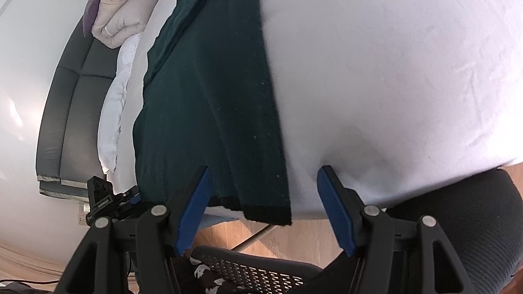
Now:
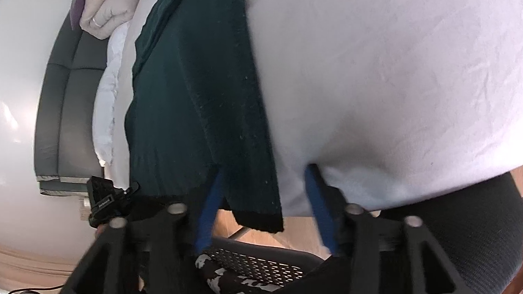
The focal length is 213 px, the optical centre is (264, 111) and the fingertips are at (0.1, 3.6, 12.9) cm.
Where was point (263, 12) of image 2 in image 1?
[278, 27]
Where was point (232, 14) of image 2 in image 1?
[251, 27]
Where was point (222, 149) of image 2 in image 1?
[237, 149]
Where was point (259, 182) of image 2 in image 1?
[270, 177]
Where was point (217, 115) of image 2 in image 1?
[233, 117]
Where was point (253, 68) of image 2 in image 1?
[268, 75]
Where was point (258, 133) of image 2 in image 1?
[271, 132]
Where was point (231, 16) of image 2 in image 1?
[250, 29]
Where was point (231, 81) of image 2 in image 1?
[248, 87]
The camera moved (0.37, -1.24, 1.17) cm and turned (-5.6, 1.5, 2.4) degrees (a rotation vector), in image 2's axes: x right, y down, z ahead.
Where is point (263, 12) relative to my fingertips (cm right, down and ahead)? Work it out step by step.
In image 1: (278, 27)
Lens distortion: too large to triangulate
Estimated depth ≈ 14.9 cm
Right of the camera ≈ 0.0 cm
Down from the camera ≈ -7.5 cm
Offset = (right, down, depth) - fingertips = (0.0, -7.5, 14.9) - (0.1, 3.6, 12.9) = (-0.1, -11.1, 2.0) cm
Is that point where the fingertips would close? no
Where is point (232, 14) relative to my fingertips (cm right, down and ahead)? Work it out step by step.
In image 1: (251, 27)
Lens distortion: too large to triangulate
Estimated depth ≈ 17.6 cm
Right of the camera ≈ -2.9 cm
Down from the camera ≈ -8.7 cm
Offset = (right, down, depth) - fingertips = (-2.9, -8.7, 17.6) - (0.1, 3.6, 12.9) = (-3.0, -12.3, 4.7) cm
Is that point where the fingertips would close? no
